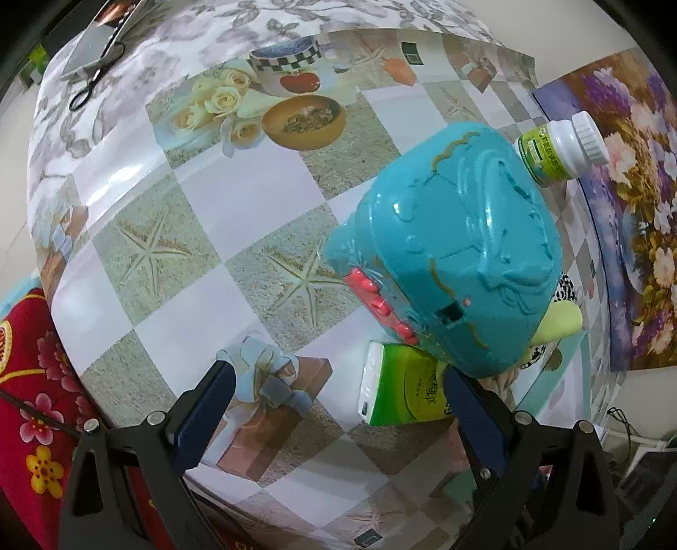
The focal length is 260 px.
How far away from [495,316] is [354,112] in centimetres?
14.9

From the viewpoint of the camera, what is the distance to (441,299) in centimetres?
6.5

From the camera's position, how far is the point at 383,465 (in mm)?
151

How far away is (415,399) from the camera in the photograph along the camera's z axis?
0.131 meters

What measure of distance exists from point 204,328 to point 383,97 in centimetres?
19.2

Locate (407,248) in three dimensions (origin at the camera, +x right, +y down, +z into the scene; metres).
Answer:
(0.017, -0.010, 0.062)

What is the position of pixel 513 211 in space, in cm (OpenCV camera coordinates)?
(5.7, -2.6, 6.8)

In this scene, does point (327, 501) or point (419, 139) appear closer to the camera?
point (327, 501)

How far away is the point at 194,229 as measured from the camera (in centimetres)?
12.0

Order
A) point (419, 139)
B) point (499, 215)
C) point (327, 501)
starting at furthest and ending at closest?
point (419, 139)
point (327, 501)
point (499, 215)

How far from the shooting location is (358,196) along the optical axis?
5.74 inches

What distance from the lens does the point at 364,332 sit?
0.486 feet

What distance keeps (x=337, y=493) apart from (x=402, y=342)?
11.6cm

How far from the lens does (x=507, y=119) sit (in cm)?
19.6

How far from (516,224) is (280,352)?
4.89 inches

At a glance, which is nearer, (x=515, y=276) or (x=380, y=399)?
(x=515, y=276)

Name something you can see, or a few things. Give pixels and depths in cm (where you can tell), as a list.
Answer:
- green tissue pack [402, 389]: 12.9 cm
- teal plastic box [457, 270]: 6.3 cm
- phone [101, 38]

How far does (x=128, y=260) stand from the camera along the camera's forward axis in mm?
109
